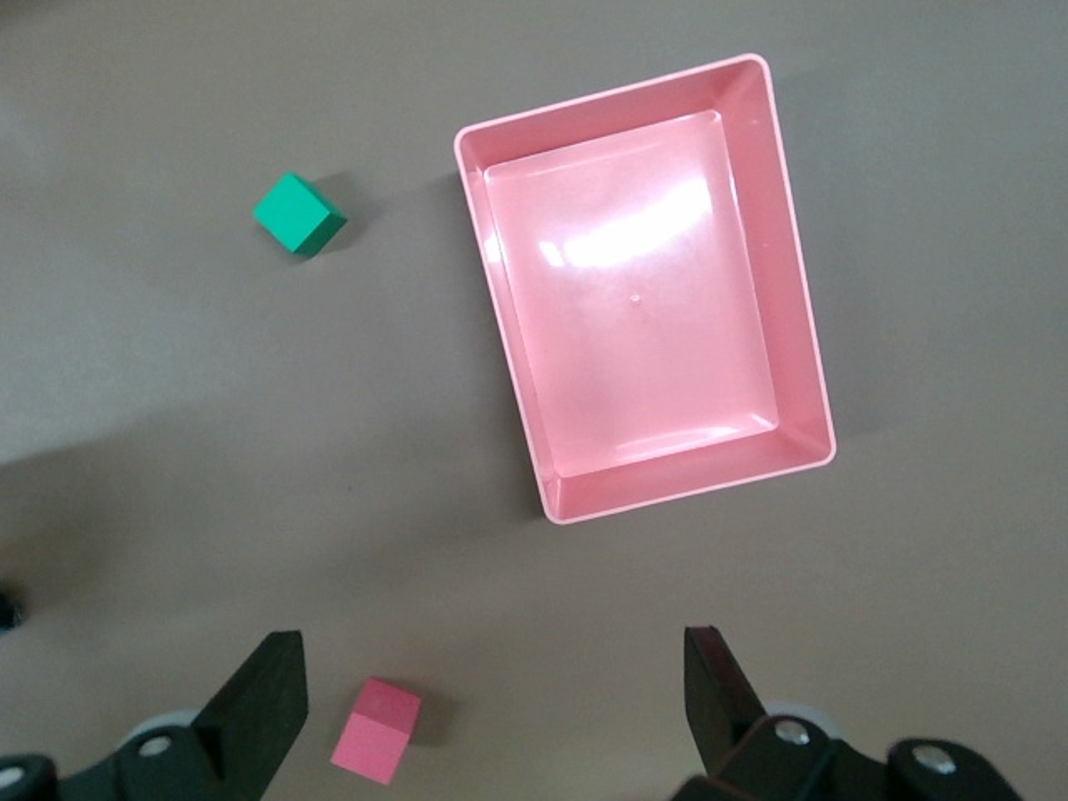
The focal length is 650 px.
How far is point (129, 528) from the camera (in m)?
0.639
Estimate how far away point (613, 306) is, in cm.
59.4
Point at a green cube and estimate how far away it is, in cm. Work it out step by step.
Position in the image: (301, 216)
Edge pixels: (277, 239), (321, 192)
Size in the image = √((321 − 277)² + (239 − 192)²) = 64 px
True size ≈ 5.6 cm
Depth = focal length × true size ÷ size in the image = 650 × 5.6 ÷ 64 = 56.9 cm
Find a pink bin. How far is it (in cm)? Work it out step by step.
Position in the image: (685, 486)
Edge pixels: (607, 93), (706, 491)
Size in the image = √((706 − 607)² + (491 − 93)²) = 410 px
True size ≈ 32.4 cm
Depth = focal length × true size ÷ size in the image = 650 × 32.4 ÷ 410 = 51.4 cm
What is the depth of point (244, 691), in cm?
12.0
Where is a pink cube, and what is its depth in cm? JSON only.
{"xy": [376, 731], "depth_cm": 60.8}
